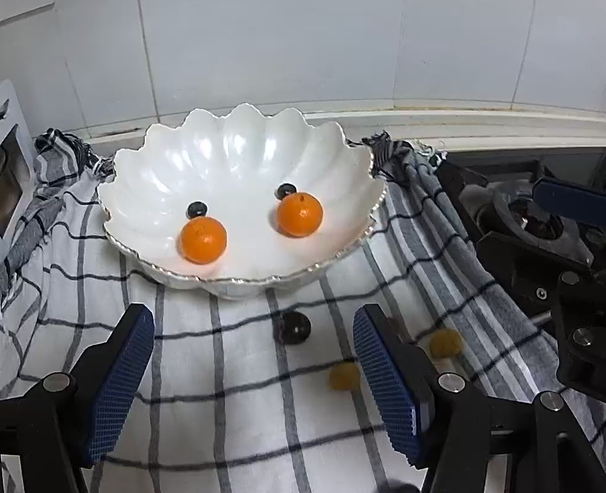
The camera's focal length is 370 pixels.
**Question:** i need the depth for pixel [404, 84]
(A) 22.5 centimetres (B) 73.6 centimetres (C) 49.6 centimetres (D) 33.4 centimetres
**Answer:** C

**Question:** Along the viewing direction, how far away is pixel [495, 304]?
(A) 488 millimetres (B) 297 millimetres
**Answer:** B

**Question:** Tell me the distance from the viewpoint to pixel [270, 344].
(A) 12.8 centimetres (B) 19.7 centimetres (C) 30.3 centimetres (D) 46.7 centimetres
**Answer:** C

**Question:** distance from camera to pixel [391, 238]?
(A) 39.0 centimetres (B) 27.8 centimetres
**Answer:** A

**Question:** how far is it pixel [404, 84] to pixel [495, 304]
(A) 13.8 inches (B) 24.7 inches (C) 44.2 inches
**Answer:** A

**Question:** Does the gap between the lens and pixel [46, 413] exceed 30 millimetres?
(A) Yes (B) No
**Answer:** A

